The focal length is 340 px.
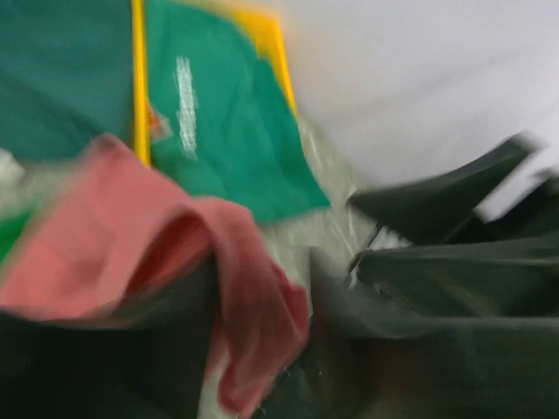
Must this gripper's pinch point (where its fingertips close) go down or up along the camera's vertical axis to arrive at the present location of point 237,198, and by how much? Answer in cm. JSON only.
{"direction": "up", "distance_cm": 3.4}

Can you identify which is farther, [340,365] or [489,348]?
[340,365]

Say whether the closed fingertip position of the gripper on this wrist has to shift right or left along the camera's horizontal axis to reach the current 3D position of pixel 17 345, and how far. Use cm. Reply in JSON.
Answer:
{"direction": "left", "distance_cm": 2.5}

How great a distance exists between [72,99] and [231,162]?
213mm

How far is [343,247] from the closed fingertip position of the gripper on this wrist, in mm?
466

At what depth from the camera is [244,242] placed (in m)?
0.125

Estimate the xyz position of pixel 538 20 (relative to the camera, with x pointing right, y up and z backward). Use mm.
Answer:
(317, 233, -413)

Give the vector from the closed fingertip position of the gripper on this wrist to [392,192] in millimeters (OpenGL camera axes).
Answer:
(82, 31, -79)

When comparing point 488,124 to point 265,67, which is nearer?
point 488,124

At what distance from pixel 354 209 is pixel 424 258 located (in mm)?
82

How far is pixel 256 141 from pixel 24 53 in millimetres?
307

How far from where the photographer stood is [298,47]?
2.060 feet

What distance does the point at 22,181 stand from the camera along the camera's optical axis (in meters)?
0.392

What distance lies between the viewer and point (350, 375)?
0.225 ft

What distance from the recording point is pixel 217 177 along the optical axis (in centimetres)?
43.2

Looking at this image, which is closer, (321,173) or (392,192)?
(392,192)

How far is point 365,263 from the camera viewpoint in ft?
0.552

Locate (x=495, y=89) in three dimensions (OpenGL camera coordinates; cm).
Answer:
(30.8, 17.3, -48.0)

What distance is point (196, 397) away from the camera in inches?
4.44

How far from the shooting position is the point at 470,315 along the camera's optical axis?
6.61 inches

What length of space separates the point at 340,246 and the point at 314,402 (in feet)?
0.806

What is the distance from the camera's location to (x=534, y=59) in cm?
43.5

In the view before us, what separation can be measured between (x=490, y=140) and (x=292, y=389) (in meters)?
0.471

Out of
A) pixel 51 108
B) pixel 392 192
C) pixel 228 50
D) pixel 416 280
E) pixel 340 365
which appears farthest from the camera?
pixel 228 50

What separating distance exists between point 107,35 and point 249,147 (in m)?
0.250

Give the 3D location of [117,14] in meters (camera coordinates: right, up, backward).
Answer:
(-0.230, 0.282, -0.484)

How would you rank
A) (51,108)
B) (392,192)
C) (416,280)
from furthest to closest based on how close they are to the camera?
(51,108), (392,192), (416,280)
